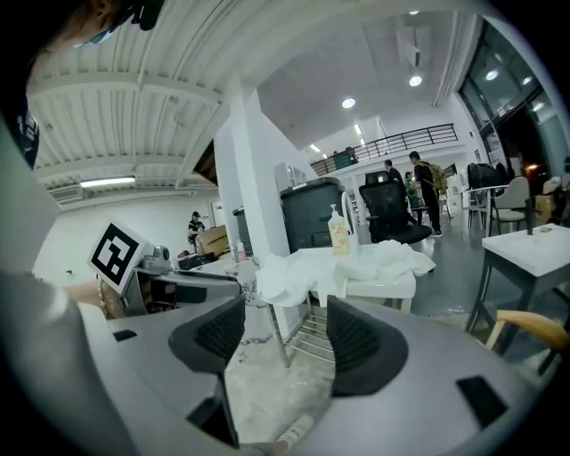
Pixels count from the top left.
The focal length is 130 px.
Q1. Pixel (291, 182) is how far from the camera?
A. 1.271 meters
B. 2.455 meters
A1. B

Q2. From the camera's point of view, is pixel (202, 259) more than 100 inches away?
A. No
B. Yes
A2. A

